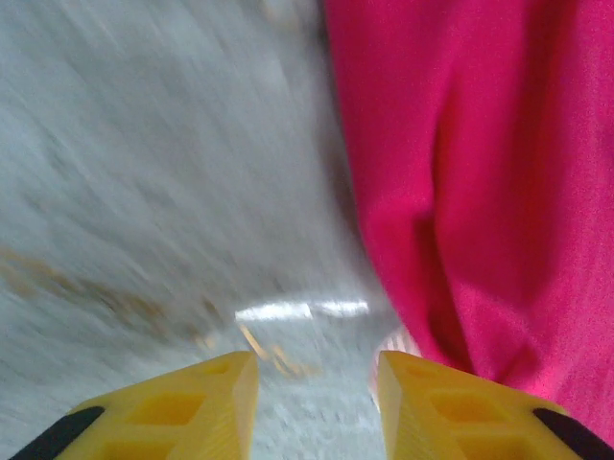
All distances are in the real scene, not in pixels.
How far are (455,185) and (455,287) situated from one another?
3.4cm

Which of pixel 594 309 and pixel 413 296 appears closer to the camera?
pixel 413 296

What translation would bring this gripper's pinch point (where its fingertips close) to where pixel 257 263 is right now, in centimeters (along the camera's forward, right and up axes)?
(1.1, -1.6, 2.6)

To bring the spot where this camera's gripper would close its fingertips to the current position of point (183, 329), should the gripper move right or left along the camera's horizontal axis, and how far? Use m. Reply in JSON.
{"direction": "left", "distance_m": 0.036}

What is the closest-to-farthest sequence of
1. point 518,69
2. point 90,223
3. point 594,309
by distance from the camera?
point 90,223, point 518,69, point 594,309

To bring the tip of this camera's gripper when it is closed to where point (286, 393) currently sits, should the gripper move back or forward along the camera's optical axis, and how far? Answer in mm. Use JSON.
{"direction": "forward", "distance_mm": 27}

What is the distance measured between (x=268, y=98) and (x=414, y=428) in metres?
0.077

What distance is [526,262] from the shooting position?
0.442ft

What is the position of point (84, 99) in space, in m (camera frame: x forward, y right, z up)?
(0.079, -0.048, 0.028)

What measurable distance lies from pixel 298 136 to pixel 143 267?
2.02 inches

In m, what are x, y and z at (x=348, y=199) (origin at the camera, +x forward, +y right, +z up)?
(0.108, 0.011, 0.009)

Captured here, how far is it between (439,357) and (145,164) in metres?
0.113

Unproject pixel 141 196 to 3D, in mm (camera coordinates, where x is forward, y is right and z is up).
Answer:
(88, -40, 8)

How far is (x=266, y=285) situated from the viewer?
106 mm

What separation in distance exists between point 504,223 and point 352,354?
0.068m

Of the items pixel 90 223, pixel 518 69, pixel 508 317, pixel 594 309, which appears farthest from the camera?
pixel 594 309

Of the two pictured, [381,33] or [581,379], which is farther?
[581,379]

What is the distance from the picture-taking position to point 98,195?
0.279ft

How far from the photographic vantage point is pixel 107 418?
0.201 ft

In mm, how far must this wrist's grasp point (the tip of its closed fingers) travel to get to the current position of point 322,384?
35

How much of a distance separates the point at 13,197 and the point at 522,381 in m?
0.178

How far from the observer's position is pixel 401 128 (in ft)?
0.338

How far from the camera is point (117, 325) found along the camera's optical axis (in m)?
0.095

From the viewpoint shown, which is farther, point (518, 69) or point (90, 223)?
point (518, 69)

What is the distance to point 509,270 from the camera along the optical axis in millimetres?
133

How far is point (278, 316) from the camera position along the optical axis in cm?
11.1

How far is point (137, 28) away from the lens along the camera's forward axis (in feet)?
0.258
